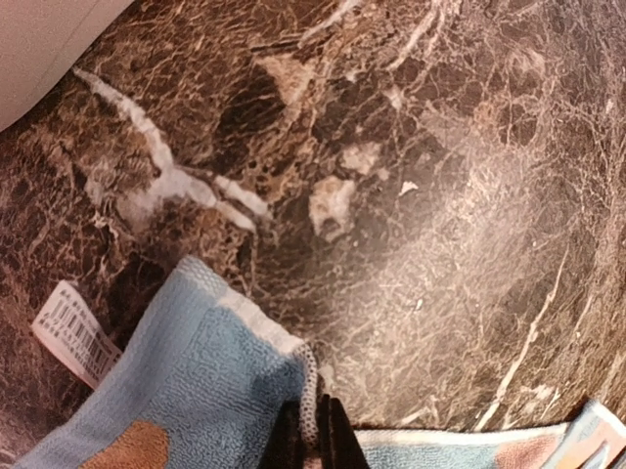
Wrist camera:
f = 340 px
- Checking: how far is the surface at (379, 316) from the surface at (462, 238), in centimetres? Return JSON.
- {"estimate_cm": 3}
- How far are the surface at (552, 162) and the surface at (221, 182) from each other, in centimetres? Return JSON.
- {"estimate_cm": 11}
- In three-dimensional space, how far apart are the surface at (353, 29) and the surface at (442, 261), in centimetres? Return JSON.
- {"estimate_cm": 7}
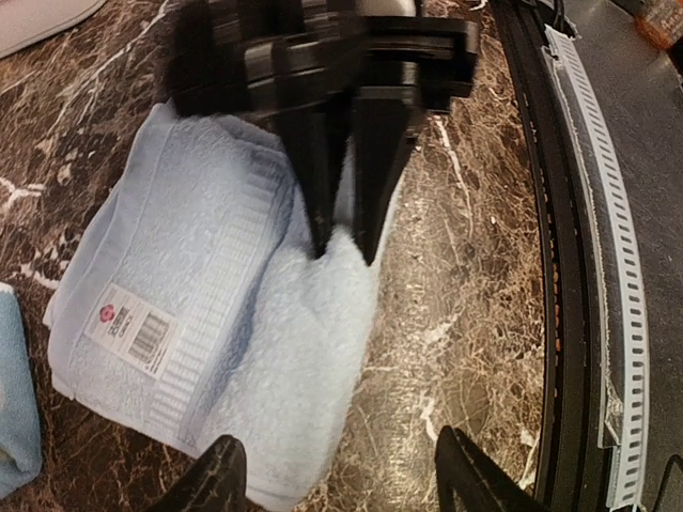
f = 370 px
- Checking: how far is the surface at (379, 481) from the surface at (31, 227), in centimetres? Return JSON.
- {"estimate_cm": 26}
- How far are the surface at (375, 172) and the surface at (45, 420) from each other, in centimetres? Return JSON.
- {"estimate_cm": 21}
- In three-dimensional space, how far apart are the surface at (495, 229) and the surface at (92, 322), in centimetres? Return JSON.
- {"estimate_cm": 25}
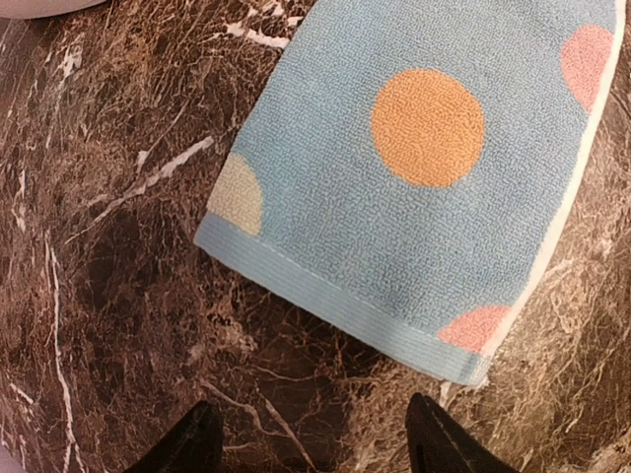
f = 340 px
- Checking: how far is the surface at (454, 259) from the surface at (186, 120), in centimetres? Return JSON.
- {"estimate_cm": 13}
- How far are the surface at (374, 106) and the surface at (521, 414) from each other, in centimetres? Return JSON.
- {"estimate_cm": 15}
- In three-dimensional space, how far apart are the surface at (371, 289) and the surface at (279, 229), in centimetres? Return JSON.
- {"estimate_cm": 4}
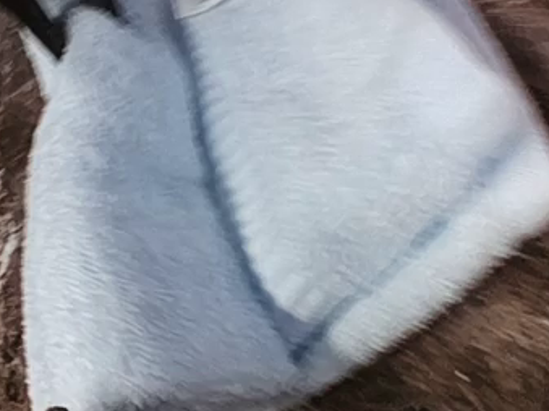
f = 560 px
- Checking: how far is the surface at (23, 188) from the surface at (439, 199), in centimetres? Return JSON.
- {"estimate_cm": 18}
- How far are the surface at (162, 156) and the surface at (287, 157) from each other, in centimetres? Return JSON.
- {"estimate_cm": 3}
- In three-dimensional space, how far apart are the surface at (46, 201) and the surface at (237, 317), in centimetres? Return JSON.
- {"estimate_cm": 5}
